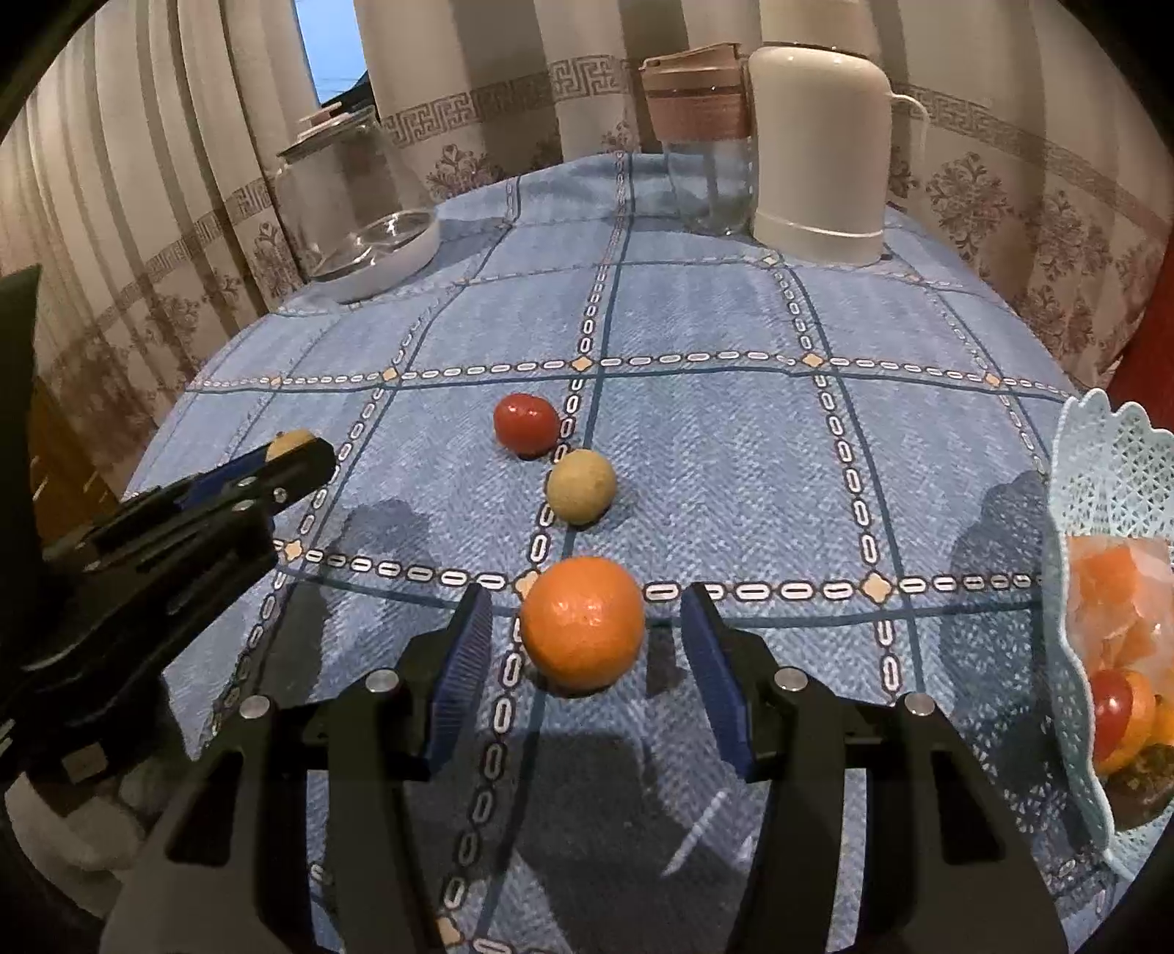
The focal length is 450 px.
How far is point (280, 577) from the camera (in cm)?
18.0
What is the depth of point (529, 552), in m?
0.17
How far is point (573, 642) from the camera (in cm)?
11.4
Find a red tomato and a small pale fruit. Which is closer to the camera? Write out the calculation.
Red tomato: at (523, 419), depth: about 19.0 cm
Small pale fruit: at (580, 488), depth: about 16.2 cm
Depths: 16.2 < 19.0
Answer: small pale fruit
